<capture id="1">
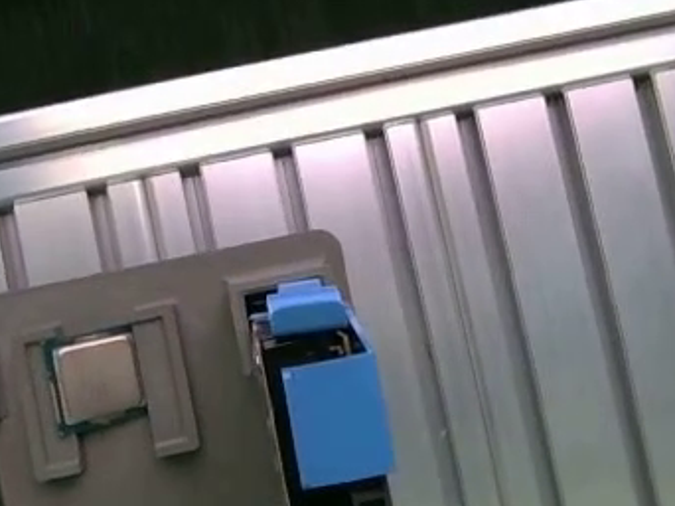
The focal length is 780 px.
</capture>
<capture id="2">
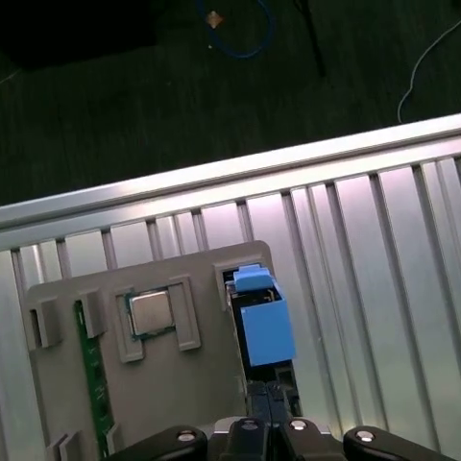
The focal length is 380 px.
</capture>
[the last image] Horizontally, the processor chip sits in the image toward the left.
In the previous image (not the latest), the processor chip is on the left.
